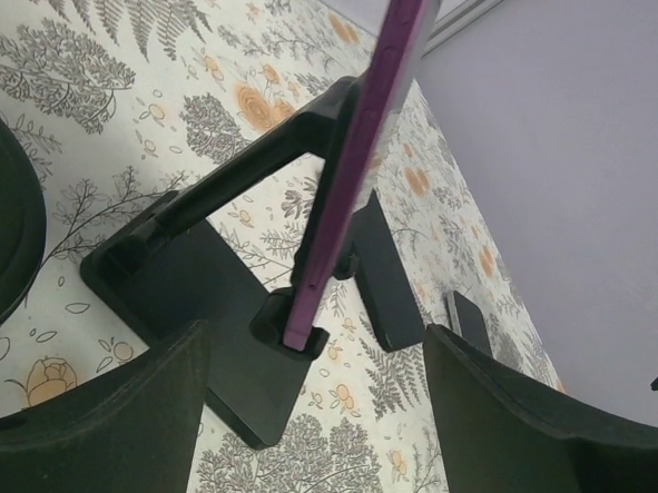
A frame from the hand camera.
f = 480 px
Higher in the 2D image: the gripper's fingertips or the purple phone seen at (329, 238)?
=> In the 2D image, the purple phone seen at (329, 238) appears higher than the gripper's fingertips.
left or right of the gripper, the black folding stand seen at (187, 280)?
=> In this image, the black folding stand seen at (187, 280) sits on the gripper's left.
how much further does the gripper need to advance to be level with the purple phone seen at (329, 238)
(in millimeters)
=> The axial distance from the jaws to the purple phone seen at (329, 238) is 12 mm.
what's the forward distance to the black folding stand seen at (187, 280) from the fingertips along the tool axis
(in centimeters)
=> Along the gripper's pointing direction, the black folding stand seen at (187, 280) lies ahead of the fingertips by 5.2 cm.
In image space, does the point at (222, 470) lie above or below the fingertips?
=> The point at (222, 470) appears below the fingertips in the photo.
